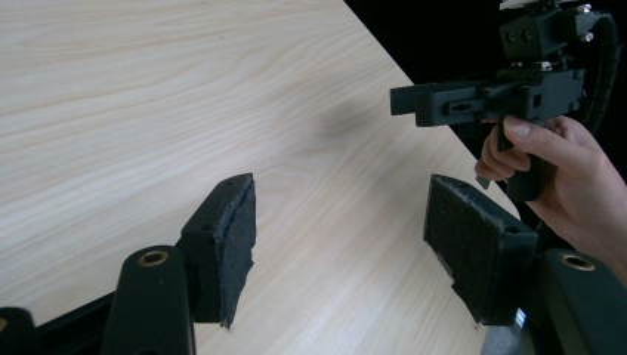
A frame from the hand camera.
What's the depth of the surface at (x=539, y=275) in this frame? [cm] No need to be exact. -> about 6 centimeters
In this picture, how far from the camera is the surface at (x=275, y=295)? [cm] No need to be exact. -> about 23 centimeters
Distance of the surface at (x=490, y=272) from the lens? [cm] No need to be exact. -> about 7 centimeters
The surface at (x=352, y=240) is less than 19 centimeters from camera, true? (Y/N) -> N
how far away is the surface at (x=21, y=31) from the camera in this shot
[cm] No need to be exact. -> about 22 centimeters
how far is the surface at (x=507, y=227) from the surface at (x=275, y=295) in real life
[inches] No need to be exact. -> about 7 inches
